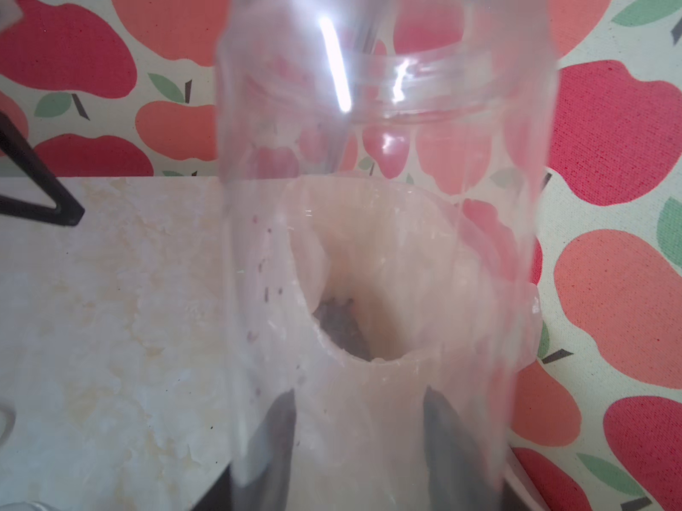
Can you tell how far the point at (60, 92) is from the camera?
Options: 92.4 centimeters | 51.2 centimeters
51.2 centimeters
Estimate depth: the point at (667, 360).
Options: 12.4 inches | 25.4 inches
12.4 inches
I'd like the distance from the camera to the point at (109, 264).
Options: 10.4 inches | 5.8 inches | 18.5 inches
18.5 inches
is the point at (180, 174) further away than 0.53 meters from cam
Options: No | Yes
Yes
